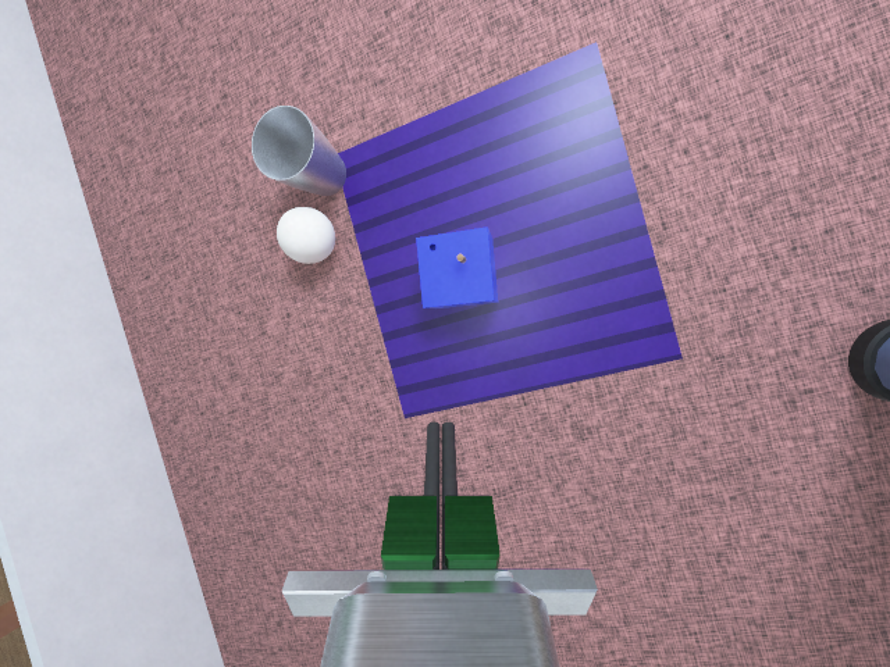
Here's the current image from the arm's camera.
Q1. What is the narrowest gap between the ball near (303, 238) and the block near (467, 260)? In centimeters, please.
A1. 12.7

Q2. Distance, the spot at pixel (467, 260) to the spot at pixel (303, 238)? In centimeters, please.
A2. 21.1

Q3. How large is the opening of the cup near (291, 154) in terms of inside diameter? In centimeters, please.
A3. 8.2

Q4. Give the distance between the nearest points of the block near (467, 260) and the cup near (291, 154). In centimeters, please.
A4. 14.7

